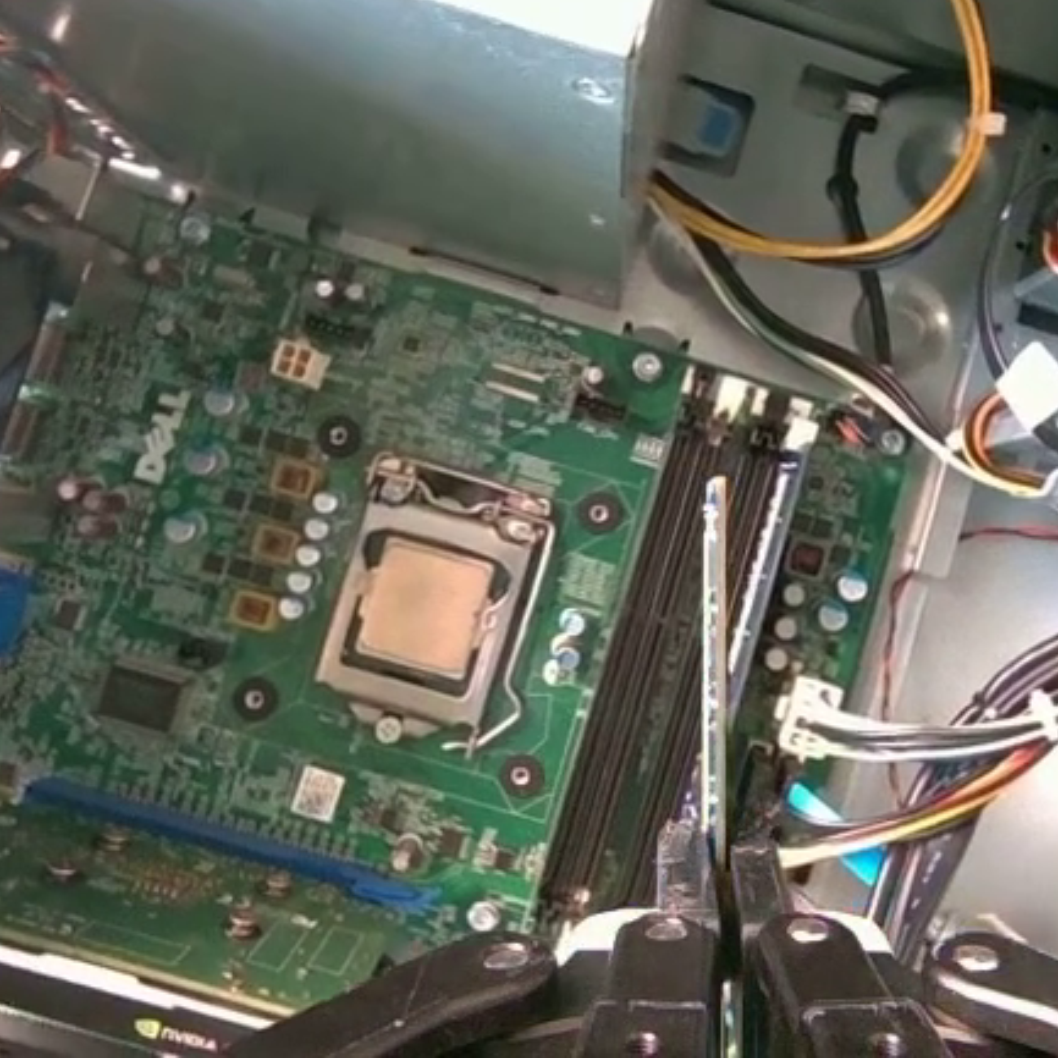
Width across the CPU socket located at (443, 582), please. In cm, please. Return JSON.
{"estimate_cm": 4.9}

